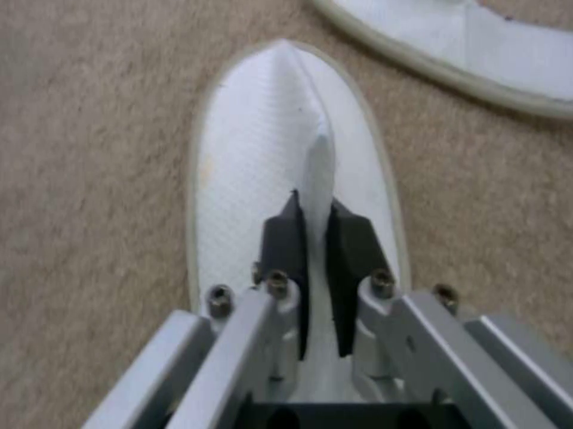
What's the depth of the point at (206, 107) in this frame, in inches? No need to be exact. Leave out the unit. 7
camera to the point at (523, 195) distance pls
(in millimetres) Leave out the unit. 154
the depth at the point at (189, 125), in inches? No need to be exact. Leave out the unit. 7
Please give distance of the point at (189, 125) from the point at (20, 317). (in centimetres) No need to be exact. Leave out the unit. 10
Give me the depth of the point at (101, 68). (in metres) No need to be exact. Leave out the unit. 0.19
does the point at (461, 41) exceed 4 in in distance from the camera yes
